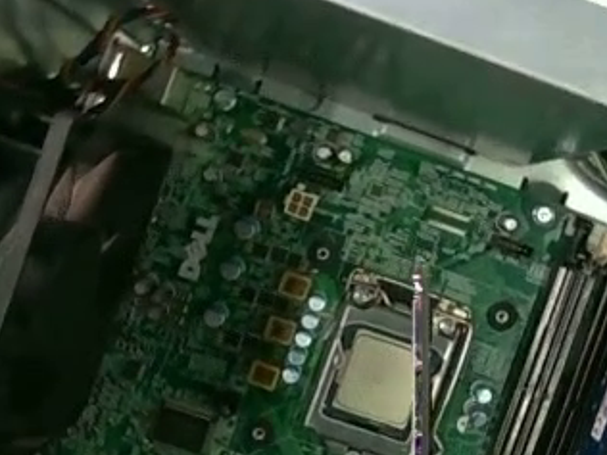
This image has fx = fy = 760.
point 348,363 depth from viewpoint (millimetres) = 293
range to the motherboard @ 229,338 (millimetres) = 300
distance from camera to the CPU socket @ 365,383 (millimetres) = 292
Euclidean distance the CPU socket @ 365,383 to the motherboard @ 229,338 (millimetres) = 56
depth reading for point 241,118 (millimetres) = 300
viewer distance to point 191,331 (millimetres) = 302
